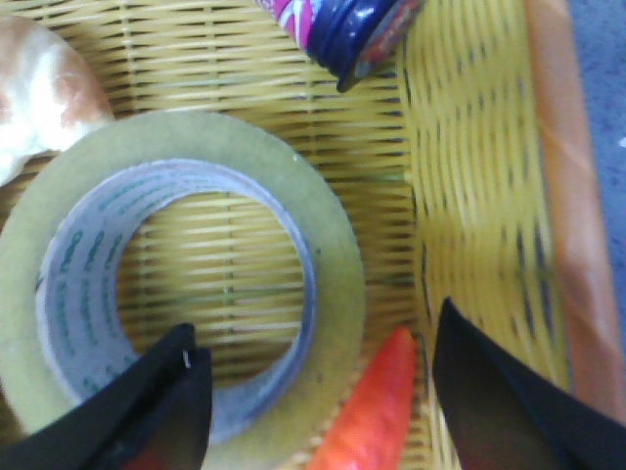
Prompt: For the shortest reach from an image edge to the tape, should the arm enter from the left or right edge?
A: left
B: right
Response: A

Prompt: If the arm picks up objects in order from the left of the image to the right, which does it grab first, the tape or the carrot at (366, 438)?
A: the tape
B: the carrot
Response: A

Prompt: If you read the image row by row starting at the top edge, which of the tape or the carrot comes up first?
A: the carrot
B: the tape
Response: B

